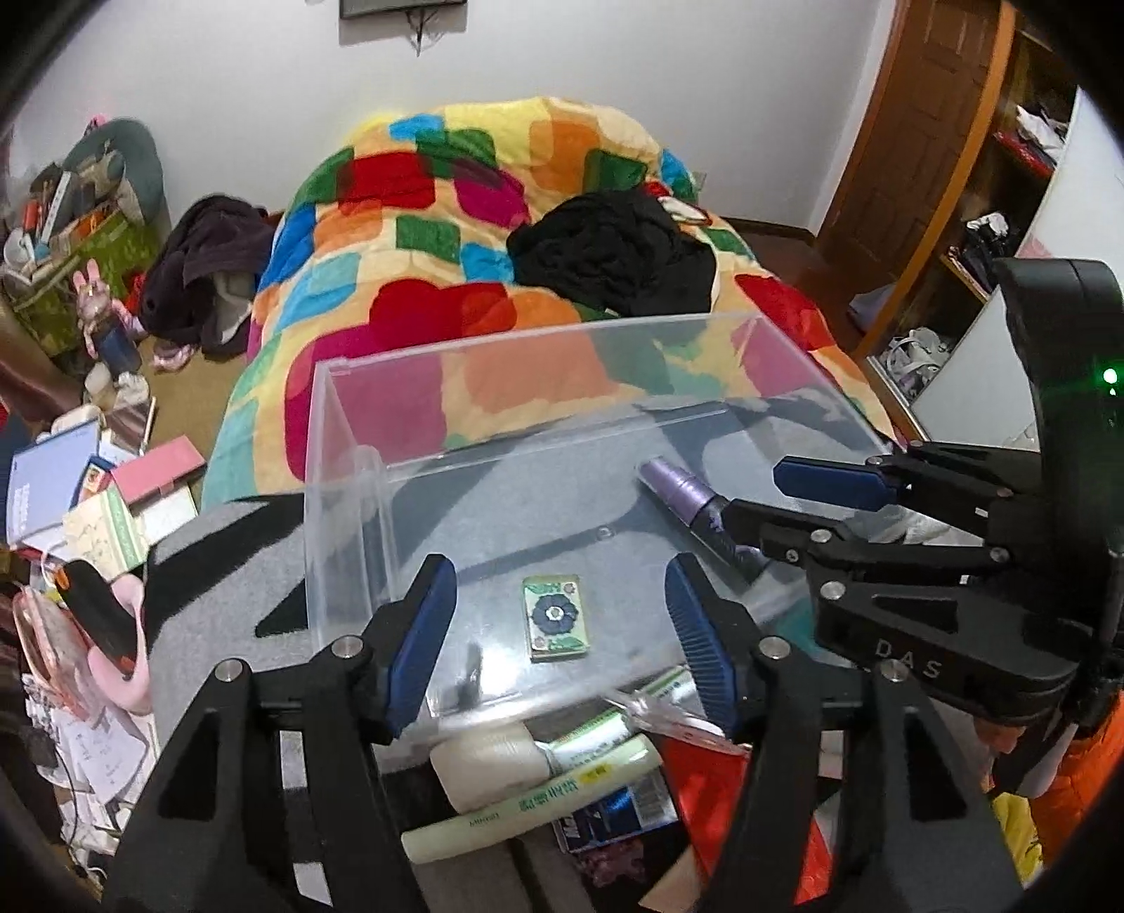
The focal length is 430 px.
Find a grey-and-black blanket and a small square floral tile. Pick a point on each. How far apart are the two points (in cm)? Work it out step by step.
Grey-and-black blanket: at (210, 583), depth: about 17.2 cm
Small square floral tile: at (554, 619), depth: about 17.3 cm
Offset in the image plane: about 19.2 cm
Depth offset = 17.3 - 17.2 = 0.1 cm
Straight-line distance = sqrt(offset in the image plane^2 + depth offset^2) = sqrt(19.2^2 + 0.1^2) = 19.2 cm
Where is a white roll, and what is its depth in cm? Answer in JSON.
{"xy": [491, 758], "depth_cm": 11.6}
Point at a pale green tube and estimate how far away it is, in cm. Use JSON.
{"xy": [533, 807], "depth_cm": 11.7}
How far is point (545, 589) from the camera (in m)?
0.180
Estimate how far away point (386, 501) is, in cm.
22.0
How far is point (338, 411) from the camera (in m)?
0.184
